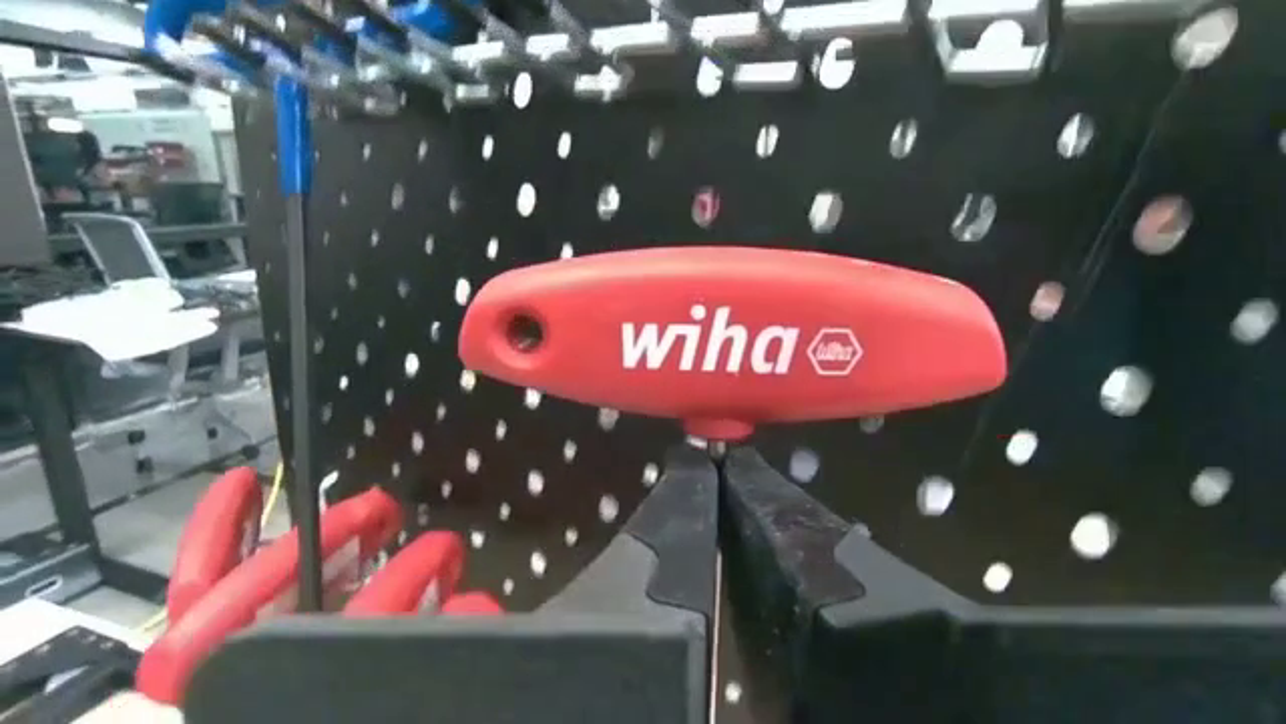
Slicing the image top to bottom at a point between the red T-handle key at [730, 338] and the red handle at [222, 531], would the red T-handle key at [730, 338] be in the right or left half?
Right.
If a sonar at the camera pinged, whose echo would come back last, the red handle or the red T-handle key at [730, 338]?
The red handle.
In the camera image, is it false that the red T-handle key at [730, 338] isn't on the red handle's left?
No.
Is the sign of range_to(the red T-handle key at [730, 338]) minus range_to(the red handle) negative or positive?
Negative.
